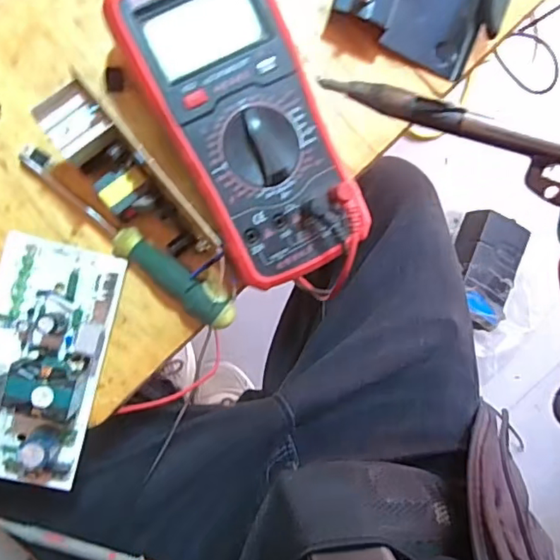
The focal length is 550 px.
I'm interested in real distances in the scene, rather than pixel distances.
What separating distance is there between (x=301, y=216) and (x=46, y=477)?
22.4 cm

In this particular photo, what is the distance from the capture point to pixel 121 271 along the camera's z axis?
348 mm

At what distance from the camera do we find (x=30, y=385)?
301 millimetres

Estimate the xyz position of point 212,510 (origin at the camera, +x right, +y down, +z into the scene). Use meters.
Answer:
(-0.056, 0.192, 0.447)

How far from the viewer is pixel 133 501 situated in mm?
420

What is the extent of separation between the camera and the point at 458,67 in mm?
385

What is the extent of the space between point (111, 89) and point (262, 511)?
32.6cm

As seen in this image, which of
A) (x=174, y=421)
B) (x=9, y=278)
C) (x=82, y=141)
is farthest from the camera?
(x=174, y=421)

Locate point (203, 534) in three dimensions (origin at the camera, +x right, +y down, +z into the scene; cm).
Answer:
(-6.3, 20.9, 44.1)

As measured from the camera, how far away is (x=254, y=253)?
1.078 feet

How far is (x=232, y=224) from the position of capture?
1.064ft

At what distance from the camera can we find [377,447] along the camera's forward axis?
1.613 feet

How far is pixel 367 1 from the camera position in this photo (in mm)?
351

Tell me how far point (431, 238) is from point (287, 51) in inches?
12.62

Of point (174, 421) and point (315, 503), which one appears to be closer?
point (315, 503)

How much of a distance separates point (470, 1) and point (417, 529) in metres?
0.371

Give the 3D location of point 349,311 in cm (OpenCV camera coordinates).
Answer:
(6.9, 3.2, 55.4)

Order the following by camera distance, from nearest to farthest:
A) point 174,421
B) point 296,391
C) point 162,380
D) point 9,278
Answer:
point 9,278, point 174,421, point 296,391, point 162,380

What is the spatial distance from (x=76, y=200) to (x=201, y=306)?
0.331 ft

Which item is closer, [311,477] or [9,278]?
[9,278]

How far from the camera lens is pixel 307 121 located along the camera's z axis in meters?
0.329

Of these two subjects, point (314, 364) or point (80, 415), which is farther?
point (314, 364)

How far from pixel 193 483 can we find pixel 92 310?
0.184m
